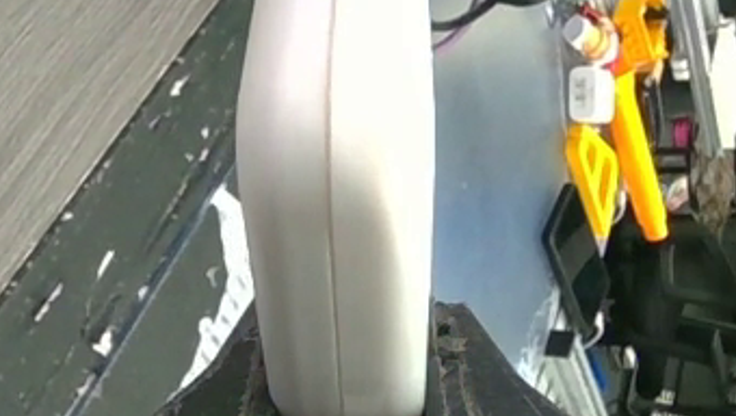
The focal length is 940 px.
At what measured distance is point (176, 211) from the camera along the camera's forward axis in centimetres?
44.6

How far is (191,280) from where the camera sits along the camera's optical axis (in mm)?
453

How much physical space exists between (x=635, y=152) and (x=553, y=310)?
0.223m

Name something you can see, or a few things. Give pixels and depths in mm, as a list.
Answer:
- wide white remote [334, 141]: 73 mm

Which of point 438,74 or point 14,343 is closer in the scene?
point 14,343

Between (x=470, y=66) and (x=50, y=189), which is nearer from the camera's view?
(x=50, y=189)

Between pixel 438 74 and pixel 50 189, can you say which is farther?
pixel 438 74

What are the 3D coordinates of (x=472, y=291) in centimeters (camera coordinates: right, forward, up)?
(8.4, 74.0, -6.5)

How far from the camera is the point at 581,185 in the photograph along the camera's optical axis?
0.937 meters

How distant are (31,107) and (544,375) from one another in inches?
24.42

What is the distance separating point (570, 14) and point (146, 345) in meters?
0.623

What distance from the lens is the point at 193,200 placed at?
1.502 ft

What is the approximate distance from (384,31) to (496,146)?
2.327 feet

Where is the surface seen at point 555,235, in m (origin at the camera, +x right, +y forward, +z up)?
(0.177, 0.876, -0.025)

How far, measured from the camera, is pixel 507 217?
0.798 metres

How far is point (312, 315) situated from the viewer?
3.31 inches

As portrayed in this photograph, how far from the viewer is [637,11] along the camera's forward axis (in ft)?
3.446

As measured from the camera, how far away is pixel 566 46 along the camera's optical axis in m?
0.922
